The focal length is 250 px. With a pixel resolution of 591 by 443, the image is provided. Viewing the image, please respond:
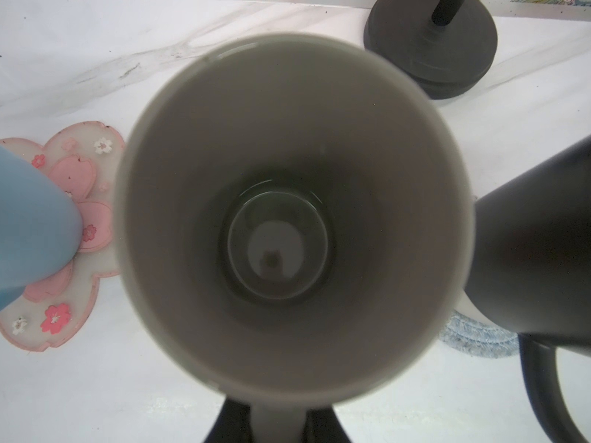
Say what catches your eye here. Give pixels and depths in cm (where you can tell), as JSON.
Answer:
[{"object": "grey cup", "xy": [290, 214]}, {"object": "pink flower coaster", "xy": [79, 172], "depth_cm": 17.5}]

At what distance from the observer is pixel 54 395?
5.74 inches

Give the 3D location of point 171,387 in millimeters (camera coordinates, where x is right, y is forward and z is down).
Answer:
(-79, 154, 98)

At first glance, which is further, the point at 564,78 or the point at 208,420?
the point at 564,78

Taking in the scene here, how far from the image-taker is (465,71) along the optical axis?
0.701 feet

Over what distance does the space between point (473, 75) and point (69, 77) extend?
0.339 meters

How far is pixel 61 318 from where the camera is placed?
15.4 cm

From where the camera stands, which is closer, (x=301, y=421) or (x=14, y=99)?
(x=301, y=421)

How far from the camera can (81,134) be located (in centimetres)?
18.3

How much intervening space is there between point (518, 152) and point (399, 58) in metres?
0.121

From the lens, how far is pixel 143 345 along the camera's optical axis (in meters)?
0.157

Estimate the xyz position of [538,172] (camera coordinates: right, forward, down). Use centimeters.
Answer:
(10.0, 11.1, -1.9)

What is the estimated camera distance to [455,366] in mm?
175

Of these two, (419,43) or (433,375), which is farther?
(419,43)

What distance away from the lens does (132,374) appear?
153 mm

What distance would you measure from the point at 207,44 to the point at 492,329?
30.3 centimetres

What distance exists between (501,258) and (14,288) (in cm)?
25.7

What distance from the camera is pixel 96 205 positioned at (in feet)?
0.562
